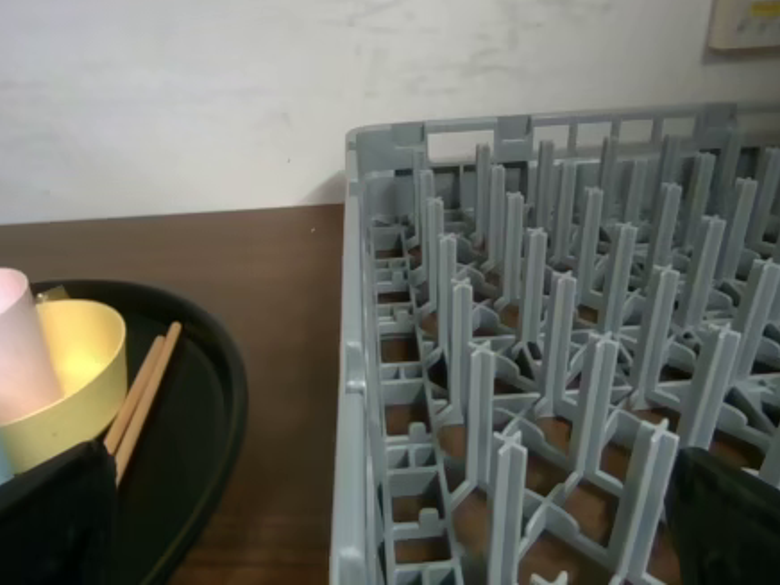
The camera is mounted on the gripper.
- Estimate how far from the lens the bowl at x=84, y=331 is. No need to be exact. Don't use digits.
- thirty-seven centimetres
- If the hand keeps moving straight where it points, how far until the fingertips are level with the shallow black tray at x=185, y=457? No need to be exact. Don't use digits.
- seventeen centimetres
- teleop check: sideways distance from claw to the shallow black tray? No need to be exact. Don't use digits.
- eleven centimetres to the left
